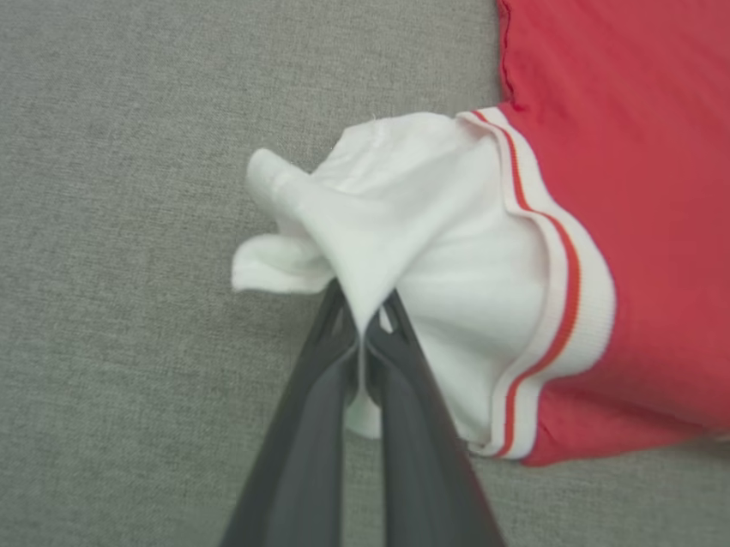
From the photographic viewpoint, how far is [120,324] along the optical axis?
0.135 meters

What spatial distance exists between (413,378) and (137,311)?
106 mm

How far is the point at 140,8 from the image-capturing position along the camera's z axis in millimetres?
192

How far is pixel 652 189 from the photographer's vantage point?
0.604 feet

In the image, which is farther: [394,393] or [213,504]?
[213,504]

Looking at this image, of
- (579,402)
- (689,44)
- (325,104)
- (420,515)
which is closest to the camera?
(420,515)

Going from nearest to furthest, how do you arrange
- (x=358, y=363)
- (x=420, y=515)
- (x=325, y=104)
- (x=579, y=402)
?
(x=420, y=515) < (x=358, y=363) < (x=579, y=402) < (x=325, y=104)

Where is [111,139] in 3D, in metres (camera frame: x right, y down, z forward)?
(-0.101, -0.054, 0.158)

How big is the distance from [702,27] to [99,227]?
0.340m

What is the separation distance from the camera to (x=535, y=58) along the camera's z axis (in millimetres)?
203

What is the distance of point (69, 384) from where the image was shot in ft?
0.421

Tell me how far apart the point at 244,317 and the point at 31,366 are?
6.9 cm

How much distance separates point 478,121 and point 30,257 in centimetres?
17.5

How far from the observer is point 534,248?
0.122 meters

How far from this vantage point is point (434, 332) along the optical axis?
11.3 cm

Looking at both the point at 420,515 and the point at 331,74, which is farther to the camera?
the point at 331,74

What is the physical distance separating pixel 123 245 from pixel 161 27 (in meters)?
0.116

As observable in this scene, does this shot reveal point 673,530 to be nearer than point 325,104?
Yes

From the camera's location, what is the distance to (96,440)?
12.5 centimetres

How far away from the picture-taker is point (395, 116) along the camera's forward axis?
0.590 ft

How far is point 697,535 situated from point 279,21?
263mm

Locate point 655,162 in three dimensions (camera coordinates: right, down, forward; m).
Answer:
(0.132, -0.051, 0.191)

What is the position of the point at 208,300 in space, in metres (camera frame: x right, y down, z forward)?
(-0.053, 0.009, 0.141)
